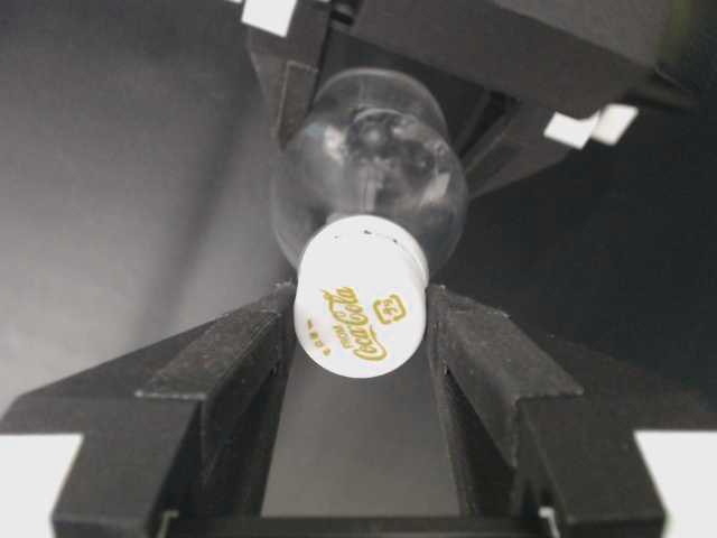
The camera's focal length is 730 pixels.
The real width of the white cap located at (361, 297) is roughly 0.027 m.
